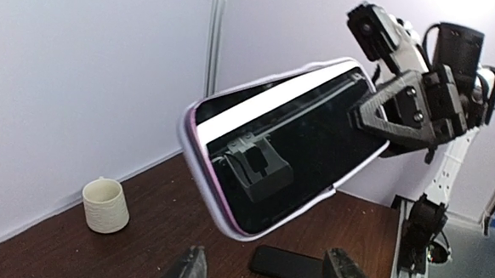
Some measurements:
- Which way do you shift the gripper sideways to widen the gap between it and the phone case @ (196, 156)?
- right
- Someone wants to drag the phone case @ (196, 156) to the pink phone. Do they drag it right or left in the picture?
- right
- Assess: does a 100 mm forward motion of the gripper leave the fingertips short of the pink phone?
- no
